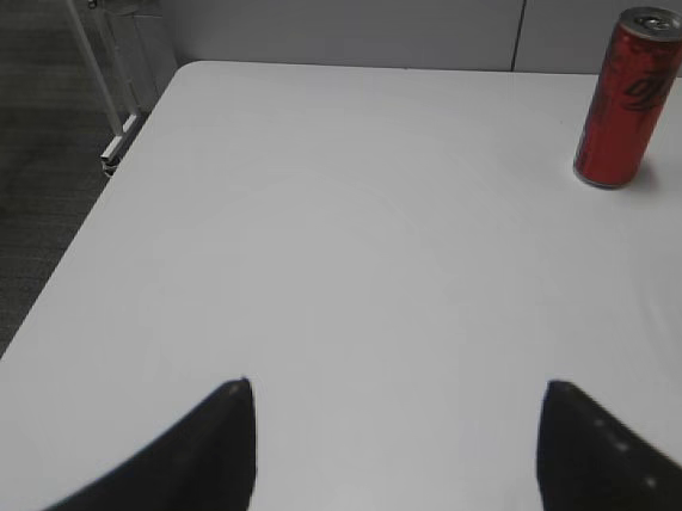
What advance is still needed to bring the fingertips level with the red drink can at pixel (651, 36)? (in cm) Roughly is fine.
36 cm ahead.
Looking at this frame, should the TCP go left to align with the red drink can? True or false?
False.
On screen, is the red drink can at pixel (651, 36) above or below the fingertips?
In the image, the red drink can at pixel (651, 36) is above the fingertips.
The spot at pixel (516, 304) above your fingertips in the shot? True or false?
True.
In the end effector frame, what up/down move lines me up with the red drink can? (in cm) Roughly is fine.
8 cm up relative to the gripper axis.
